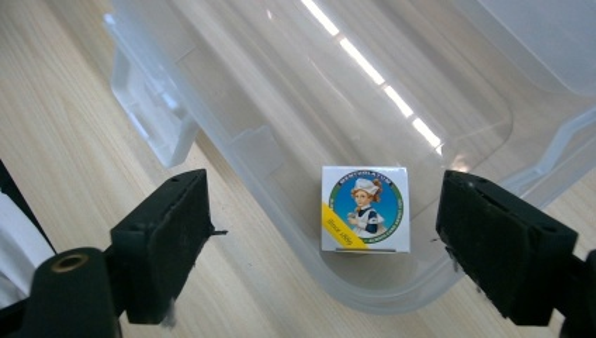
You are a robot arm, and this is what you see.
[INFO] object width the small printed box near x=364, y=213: 4.4cm
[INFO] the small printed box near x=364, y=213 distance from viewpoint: 15.8cm
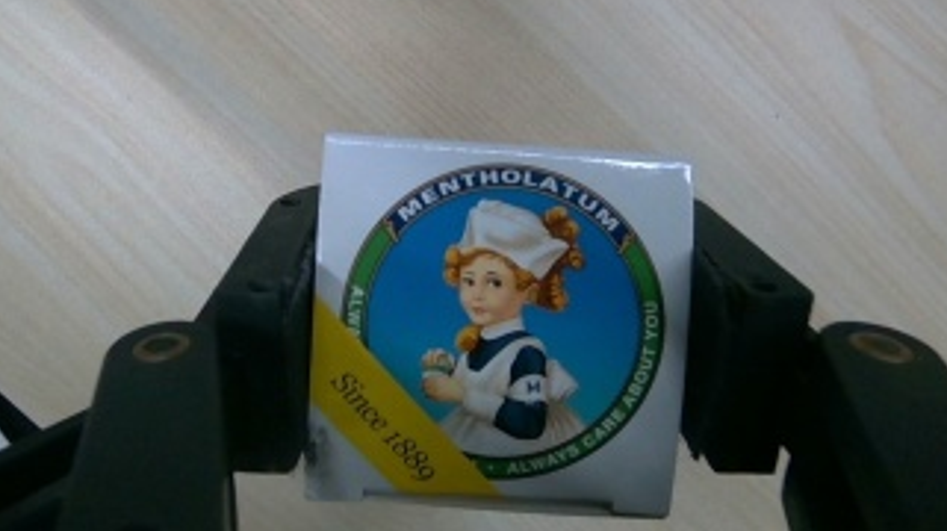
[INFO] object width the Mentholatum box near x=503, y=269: 4.7cm
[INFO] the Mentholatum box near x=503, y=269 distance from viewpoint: 8.0cm
